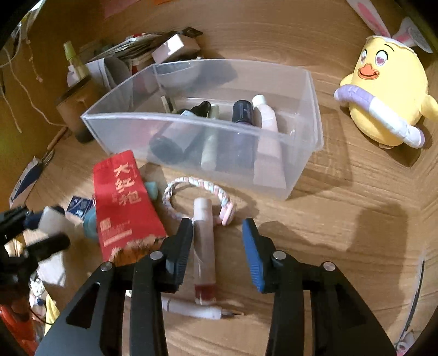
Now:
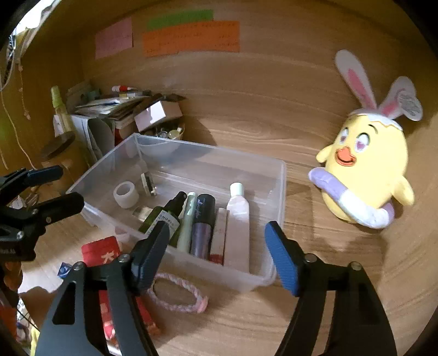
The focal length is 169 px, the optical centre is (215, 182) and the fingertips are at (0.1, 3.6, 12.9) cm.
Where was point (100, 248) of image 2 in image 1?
[113, 163]
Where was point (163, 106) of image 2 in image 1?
[181, 37]
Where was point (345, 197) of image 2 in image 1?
[375, 103]
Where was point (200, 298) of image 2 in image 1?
[226, 201]
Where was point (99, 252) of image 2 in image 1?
[112, 167]
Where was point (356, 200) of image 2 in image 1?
[386, 108]
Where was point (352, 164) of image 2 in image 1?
[376, 77]
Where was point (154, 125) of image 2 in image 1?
[172, 57]
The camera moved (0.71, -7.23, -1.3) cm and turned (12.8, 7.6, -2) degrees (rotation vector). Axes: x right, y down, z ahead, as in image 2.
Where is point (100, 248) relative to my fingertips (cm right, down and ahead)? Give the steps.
Same point in image 1: (113, 163)
Lens distortion: too large to triangulate
Depth: about 16.2 cm
Right of the camera: about -14.4 cm
Down from the camera: about 8.3 cm
Offset = (right, down, depth) - fingertips = (-14.4, 8.3, 16.2) - (0.1, 3.6, 12.9) = (-14.5, 4.7, 3.3) cm
Between the fingers? no
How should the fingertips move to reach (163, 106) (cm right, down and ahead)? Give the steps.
Same point in image 1: (181, 37)
Lens distortion: too large to triangulate
Depth: about 27.5 cm
Right of the camera: about -9.5 cm
Down from the camera: about -13.8 cm
Offset = (right, down, depth) - fingertips = (-9.5, -13.8, 27.5) - (0.1, 3.6, 12.9) = (-9.6, -17.4, 14.6) cm
Between the fingers? no
